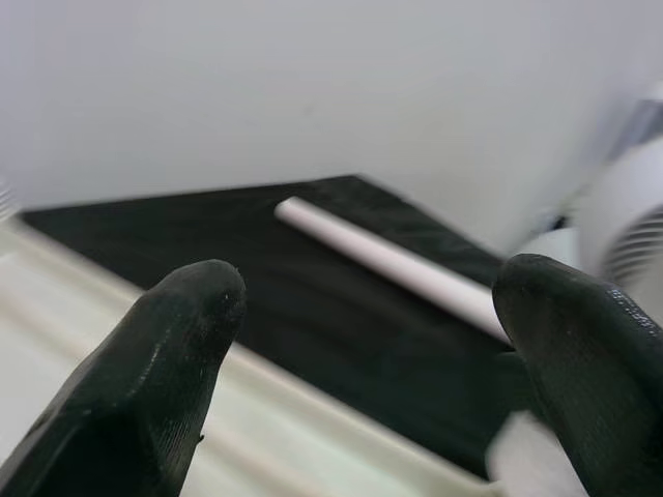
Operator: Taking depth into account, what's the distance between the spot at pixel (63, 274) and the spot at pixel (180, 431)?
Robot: 35.8 cm
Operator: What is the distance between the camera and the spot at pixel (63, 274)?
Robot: 35.7 cm
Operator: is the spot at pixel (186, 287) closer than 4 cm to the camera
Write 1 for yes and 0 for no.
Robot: 0
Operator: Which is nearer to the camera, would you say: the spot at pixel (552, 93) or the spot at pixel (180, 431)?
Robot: the spot at pixel (180, 431)
